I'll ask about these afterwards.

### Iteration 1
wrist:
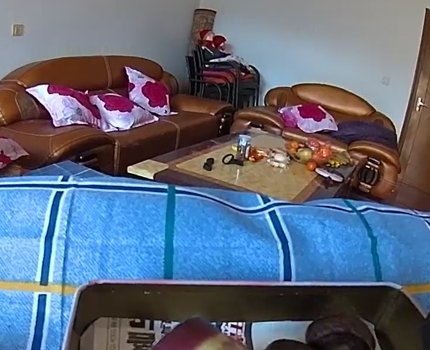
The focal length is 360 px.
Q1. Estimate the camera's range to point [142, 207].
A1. 0.24 m


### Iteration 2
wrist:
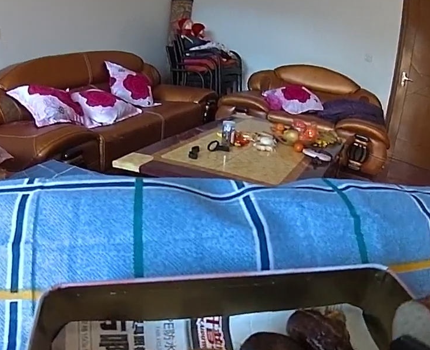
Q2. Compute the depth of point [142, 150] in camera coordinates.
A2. 1.59 m

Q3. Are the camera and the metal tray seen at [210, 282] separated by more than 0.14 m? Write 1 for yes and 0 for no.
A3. 1

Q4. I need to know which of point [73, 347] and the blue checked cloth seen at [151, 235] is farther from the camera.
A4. the blue checked cloth seen at [151, 235]

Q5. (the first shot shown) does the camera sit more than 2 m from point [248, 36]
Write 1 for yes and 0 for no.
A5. 1

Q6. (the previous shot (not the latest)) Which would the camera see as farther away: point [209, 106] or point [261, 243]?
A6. point [209, 106]

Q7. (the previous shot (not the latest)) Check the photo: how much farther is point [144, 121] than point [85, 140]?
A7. 0.67 m

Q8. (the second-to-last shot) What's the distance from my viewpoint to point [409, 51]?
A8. 3.47 m

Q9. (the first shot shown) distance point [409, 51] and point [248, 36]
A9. 1.85 m

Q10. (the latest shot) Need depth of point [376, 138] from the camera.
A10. 2.88 m

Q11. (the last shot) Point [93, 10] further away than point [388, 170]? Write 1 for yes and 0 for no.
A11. 0

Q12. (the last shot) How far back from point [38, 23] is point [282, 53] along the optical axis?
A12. 1.49 m

